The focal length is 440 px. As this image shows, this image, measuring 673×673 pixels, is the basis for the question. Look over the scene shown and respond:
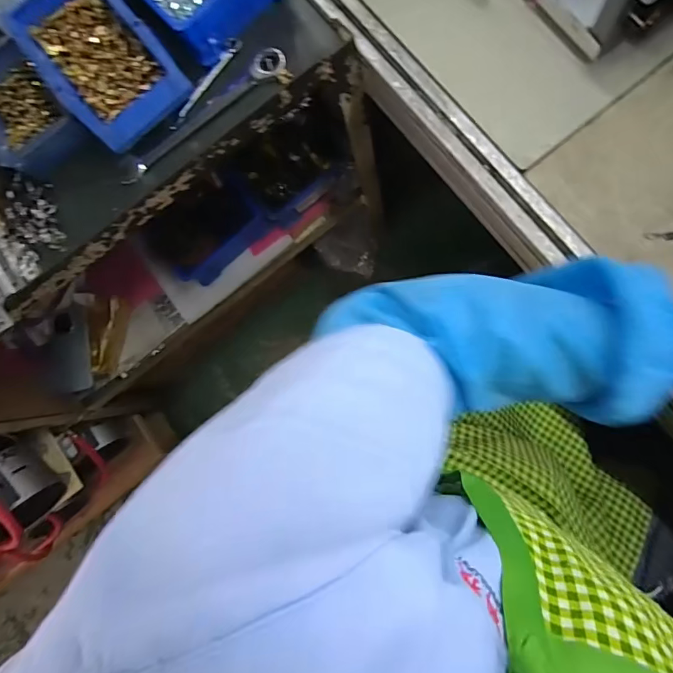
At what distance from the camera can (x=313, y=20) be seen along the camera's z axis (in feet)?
1.558

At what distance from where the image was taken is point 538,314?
0.930ft

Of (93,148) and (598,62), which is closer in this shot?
(598,62)

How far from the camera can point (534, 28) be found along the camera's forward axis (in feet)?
1.475

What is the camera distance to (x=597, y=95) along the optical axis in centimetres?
43.1

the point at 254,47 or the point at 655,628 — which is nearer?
the point at 655,628

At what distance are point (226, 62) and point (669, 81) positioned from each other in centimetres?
48.4

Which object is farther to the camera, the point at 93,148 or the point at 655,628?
the point at 93,148

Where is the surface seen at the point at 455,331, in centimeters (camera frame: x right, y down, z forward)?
(7.8, -0.4, 28.1)

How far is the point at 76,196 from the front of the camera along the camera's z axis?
526 mm

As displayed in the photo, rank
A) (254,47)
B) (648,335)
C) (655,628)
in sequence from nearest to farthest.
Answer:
(655,628)
(648,335)
(254,47)

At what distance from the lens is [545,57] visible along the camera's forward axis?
1.480 feet

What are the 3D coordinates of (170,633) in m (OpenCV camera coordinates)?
(-0.039, 0.070, 0.113)

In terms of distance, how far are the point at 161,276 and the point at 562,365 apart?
83.4 centimetres

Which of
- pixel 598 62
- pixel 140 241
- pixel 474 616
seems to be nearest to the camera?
pixel 474 616

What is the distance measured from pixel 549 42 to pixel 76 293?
92.8 centimetres

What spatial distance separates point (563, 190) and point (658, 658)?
0.388 metres

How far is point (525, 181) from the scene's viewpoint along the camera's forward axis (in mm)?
438

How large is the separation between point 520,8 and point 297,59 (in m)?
0.258

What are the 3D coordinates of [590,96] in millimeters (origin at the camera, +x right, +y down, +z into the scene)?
(274, -259, 435)

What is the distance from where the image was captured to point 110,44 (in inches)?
18.67

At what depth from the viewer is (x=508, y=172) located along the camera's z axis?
440 mm

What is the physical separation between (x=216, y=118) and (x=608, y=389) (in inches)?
19.05
